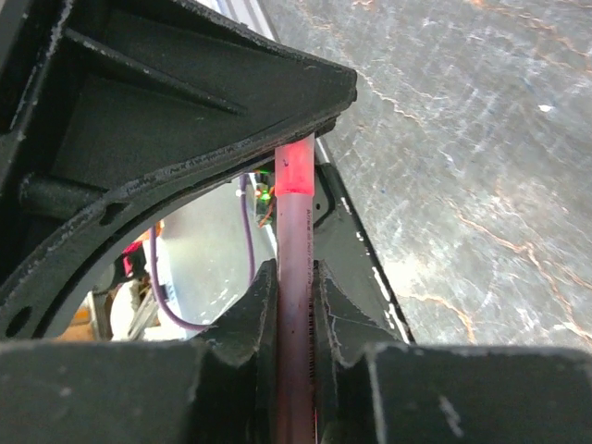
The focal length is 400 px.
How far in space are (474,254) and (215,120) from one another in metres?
0.21

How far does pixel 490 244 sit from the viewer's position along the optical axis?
0.828 feet

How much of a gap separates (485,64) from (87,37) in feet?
0.76

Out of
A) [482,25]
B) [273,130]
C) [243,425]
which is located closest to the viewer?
[243,425]

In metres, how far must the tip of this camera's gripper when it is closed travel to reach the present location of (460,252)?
0.16

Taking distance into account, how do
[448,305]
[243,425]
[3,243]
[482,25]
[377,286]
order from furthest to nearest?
1. [377,286]
2. [448,305]
3. [482,25]
4. [3,243]
5. [243,425]

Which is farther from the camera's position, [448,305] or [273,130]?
[448,305]

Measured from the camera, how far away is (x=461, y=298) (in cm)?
27.1

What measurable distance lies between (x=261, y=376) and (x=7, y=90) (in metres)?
0.08

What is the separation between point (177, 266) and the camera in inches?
27.75

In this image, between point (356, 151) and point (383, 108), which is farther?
point (356, 151)

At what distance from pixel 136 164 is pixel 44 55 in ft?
0.10

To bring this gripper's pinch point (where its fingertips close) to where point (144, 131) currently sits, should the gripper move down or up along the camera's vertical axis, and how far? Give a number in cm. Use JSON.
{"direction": "up", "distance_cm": 4.2}

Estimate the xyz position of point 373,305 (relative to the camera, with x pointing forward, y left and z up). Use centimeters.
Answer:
(33.6, -6.5, -7.1)

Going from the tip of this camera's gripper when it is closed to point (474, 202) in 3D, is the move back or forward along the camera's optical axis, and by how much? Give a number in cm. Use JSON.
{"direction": "forward", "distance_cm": 11.0}

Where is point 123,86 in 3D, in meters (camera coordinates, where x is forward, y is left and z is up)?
(0.110, 0.047, 0.037)

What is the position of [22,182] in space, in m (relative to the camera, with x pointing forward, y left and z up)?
(0.093, 0.063, 0.009)

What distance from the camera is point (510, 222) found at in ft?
0.79

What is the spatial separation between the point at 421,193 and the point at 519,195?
70 mm

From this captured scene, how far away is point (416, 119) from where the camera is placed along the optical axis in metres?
0.29

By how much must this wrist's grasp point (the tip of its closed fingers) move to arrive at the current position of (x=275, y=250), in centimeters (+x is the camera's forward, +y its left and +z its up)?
(29.7, 2.4, -1.4)

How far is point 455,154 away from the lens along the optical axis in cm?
26.9

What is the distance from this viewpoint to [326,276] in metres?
0.12

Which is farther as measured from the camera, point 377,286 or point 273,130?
point 377,286

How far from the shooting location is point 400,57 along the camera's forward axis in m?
0.30

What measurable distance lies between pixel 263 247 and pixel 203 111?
1.182ft

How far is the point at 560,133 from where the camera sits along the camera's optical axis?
217mm
